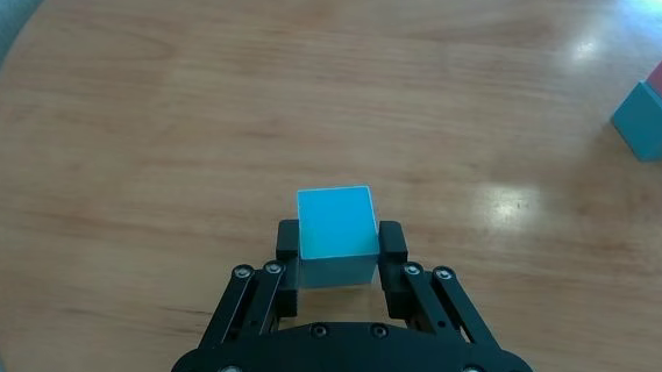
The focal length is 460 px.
- Set the gripper width for the light blue building block at 337,243: how wide is it (cm)?
- 3.0 cm
- Say the depth of the light blue building block at 337,243. (in cm)
- 17.2 cm
